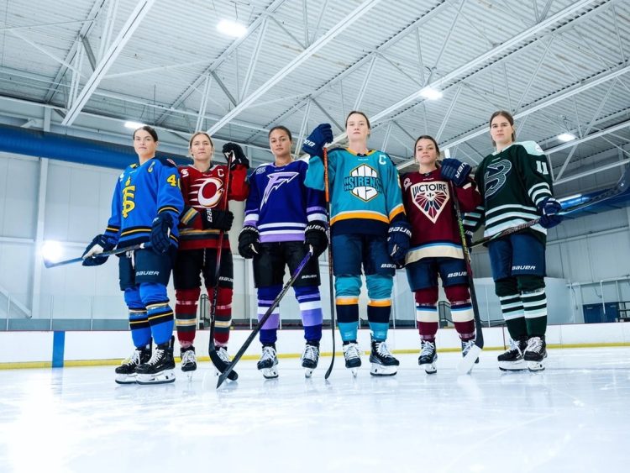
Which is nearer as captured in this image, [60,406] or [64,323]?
[60,406]

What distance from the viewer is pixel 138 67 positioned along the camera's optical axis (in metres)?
8.73

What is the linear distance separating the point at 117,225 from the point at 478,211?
1926 millimetres

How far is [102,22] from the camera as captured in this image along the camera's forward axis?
7.32 metres

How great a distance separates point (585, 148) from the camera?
13.8m

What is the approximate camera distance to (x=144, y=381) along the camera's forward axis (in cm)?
234

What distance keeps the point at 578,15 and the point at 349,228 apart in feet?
22.3

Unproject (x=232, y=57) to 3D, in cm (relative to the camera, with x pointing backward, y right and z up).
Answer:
(-838, -130, 281)

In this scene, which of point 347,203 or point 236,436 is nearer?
point 236,436

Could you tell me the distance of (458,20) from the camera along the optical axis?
752 cm

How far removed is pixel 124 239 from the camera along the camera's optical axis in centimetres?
259

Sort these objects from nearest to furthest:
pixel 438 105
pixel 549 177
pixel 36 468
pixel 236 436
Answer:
pixel 36 468 < pixel 236 436 < pixel 549 177 < pixel 438 105

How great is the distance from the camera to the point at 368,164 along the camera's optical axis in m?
2.67

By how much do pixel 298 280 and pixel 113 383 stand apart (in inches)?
41.4

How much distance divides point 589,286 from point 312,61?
7.43m

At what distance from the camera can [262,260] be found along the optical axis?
8.52ft

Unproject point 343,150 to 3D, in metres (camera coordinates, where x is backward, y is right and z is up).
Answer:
(-2.73, 0.14, 0.44)

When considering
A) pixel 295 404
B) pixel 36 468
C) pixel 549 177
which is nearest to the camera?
pixel 36 468

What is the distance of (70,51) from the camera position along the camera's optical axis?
26.8 ft

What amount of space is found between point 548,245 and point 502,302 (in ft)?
51.0

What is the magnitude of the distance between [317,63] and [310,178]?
662cm

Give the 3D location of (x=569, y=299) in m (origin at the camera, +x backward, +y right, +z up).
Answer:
(-10.20, 4.85, -1.20)

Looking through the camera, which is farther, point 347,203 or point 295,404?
point 347,203
